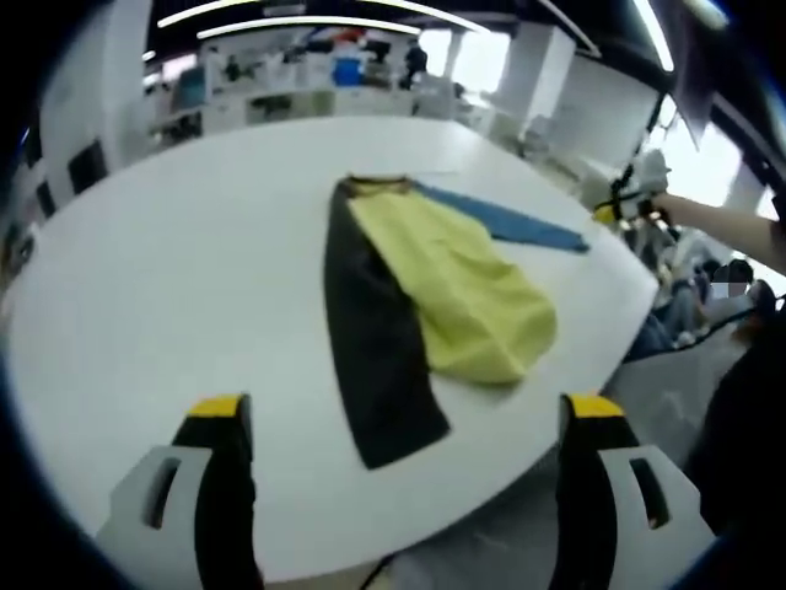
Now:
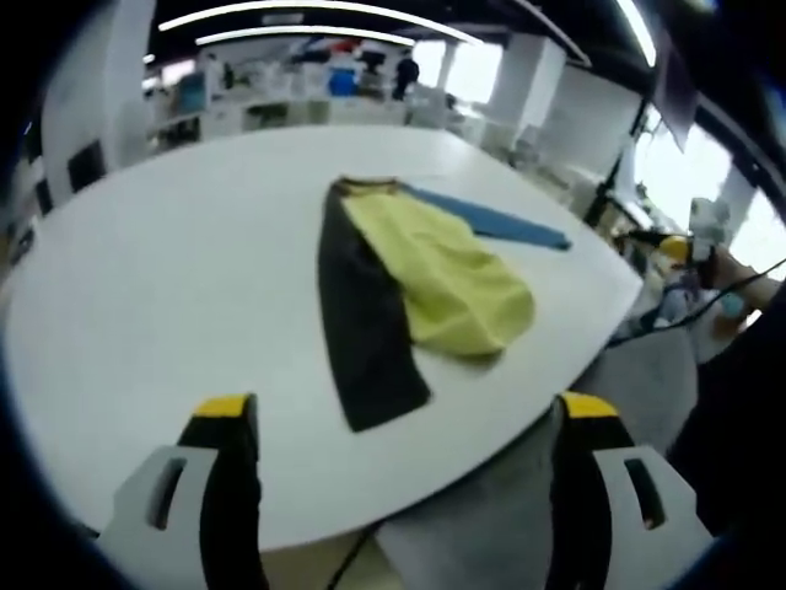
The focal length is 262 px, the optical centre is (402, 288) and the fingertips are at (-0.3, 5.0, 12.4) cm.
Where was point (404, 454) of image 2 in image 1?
[420, 489]
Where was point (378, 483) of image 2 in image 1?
[392, 518]
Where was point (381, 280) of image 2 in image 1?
[393, 297]
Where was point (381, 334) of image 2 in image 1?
[395, 361]
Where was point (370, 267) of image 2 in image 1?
[381, 281]
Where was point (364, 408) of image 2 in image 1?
[377, 443]
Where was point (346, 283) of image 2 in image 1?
[355, 299]
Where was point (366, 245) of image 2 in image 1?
[376, 255]
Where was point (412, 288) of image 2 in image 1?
[427, 305]
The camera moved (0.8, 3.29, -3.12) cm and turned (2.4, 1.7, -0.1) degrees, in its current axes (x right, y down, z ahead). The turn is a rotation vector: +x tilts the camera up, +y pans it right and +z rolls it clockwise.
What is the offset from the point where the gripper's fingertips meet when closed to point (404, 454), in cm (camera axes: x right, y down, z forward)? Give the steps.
Same point in image 1: (420, 489)
Lens distortion: too large to triangulate
Depth by eye ≈ 20.4 cm
Right of the camera ≈ 0.2 cm
Down from the camera ≈ 15.0 cm
Offset = (right, down, depth) − fingertips = (0.2, 15.0, 20.4) − (-0.3, 5.0, 12.4) = (0.5, 10.0, 8.0) cm
Between the fingers? no
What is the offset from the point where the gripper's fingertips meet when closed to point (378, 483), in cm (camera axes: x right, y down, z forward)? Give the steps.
Same point in image 1: (392, 518)
Lens distortion: too large to triangulate
Depth by eye ≈ 18.0 cm
Right of the camera ≈ -2.0 cm
Down from the camera ≈ 16.9 cm
Offset = (right, down, depth) − fingertips = (-2.0, 16.9, 18.0) − (-0.3, 5.0, 12.4) = (-1.7, 11.9, 5.6) cm
Between the fingers? no
